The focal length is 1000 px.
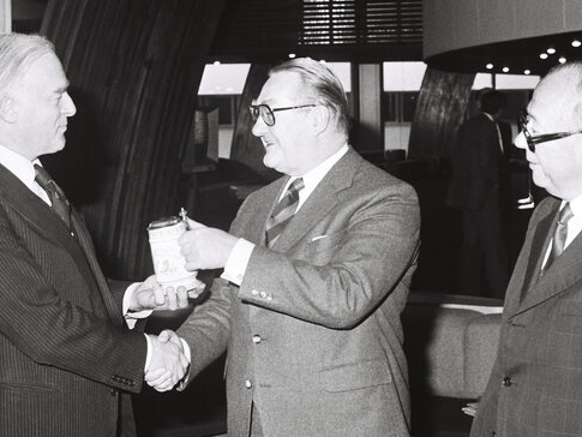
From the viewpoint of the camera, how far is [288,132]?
7.28 feet

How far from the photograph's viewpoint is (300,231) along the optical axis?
2.24 m

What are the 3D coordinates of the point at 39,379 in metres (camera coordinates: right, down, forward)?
(-0.53, 0.34, 2.09)

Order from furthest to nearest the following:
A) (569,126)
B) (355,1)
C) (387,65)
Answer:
1. (387,65)
2. (355,1)
3. (569,126)

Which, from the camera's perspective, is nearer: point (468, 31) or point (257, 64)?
point (468, 31)

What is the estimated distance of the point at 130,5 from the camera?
5.24m

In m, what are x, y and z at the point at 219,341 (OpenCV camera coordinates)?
(-0.18, 0.31, 2.52)

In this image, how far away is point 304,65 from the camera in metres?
2.24

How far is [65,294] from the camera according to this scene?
214 cm

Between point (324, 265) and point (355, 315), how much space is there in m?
0.14

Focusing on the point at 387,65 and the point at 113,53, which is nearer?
the point at 113,53

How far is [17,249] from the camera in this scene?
6.73 feet

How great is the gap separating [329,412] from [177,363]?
1.34 feet

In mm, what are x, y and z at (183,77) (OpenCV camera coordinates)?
(-612, -799, 5644)

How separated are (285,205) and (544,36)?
9029mm

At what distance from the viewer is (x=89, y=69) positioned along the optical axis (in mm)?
5241

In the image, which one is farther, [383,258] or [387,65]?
[387,65]

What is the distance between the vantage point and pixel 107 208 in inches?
219

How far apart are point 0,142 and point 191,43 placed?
3533mm

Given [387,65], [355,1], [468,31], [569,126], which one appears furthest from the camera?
[387,65]

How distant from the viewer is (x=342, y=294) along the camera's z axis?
2.05m

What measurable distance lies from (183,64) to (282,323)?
3638 millimetres

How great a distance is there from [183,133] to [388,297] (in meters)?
3.78
